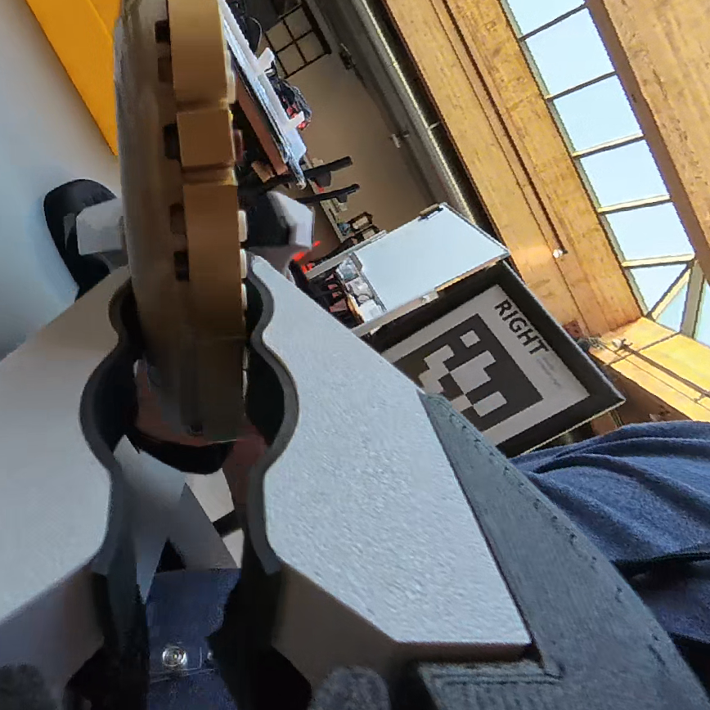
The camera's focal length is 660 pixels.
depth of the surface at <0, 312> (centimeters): 25
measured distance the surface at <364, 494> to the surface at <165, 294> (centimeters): 5
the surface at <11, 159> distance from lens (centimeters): 33
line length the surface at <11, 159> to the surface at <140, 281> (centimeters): 30
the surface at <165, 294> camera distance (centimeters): 10
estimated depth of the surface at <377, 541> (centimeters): 8
